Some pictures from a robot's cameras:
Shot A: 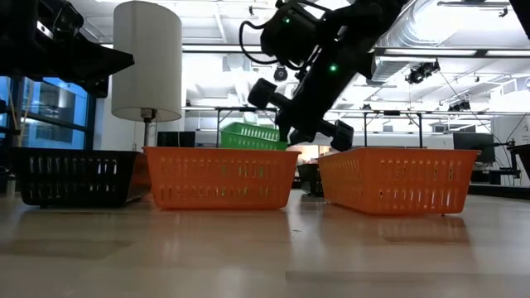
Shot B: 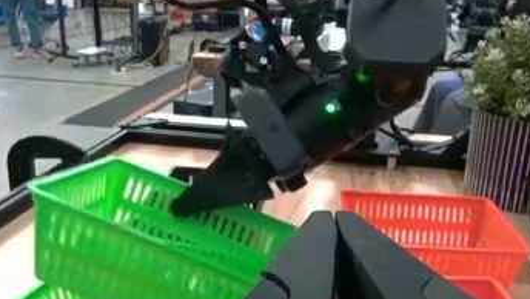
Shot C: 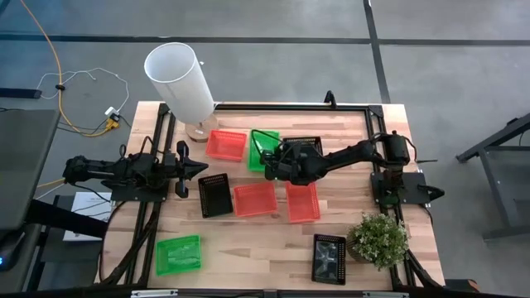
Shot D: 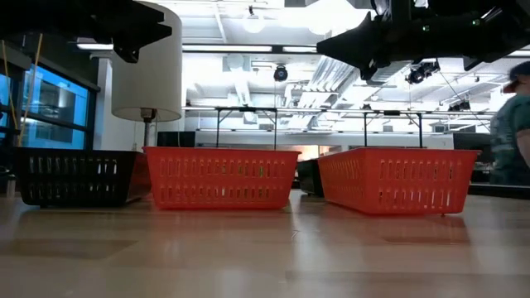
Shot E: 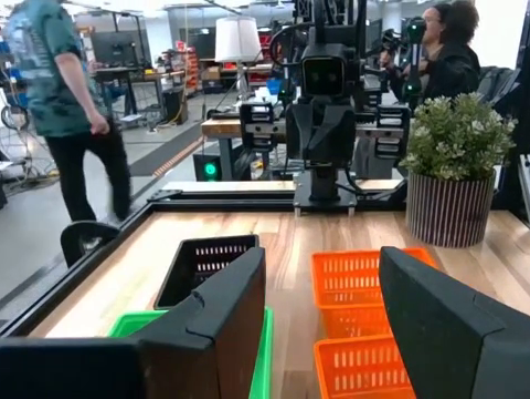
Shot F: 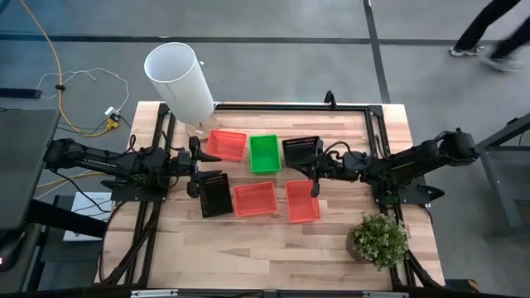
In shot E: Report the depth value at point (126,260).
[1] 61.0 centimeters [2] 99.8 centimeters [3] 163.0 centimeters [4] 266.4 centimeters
[1] 61.0 centimeters

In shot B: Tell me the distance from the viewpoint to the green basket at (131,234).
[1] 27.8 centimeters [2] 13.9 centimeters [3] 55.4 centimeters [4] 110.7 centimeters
[1] 27.8 centimeters

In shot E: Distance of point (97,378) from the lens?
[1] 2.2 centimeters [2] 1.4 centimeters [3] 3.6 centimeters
[3] 3.6 centimeters

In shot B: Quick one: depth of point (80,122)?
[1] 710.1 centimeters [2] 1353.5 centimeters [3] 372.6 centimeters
[3] 372.6 centimeters

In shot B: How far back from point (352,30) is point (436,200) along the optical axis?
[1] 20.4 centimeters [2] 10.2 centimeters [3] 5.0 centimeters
[1] 20.4 centimeters

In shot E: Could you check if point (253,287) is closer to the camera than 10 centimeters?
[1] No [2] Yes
[2] Yes

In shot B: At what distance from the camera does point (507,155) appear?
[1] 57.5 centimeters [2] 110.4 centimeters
[1] 57.5 centimeters

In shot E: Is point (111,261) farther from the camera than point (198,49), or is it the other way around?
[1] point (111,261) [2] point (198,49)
[2] point (198,49)

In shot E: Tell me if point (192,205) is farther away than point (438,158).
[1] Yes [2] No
[1] Yes

